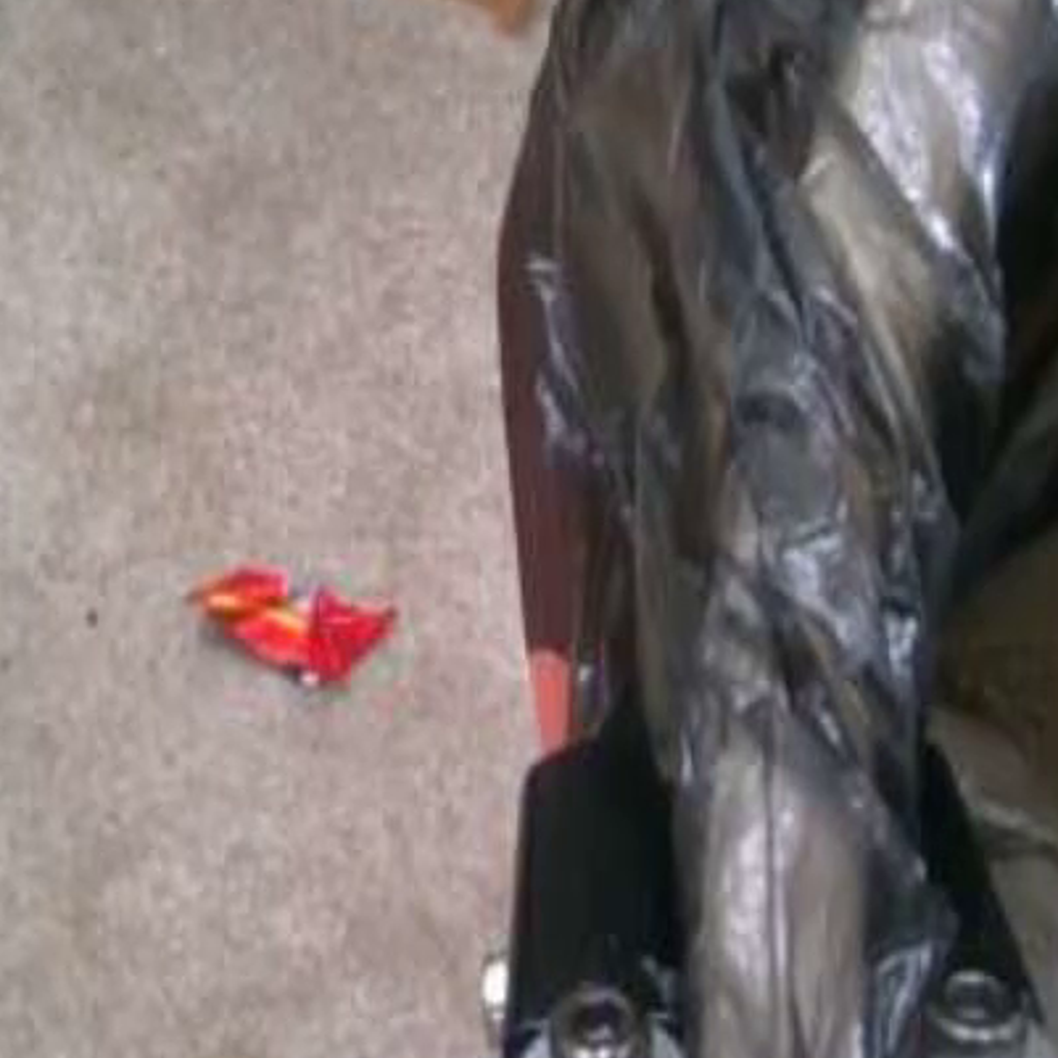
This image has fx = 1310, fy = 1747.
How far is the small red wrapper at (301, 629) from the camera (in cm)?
48.8
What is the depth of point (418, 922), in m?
0.468
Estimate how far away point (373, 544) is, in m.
0.554
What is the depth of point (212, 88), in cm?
68.2
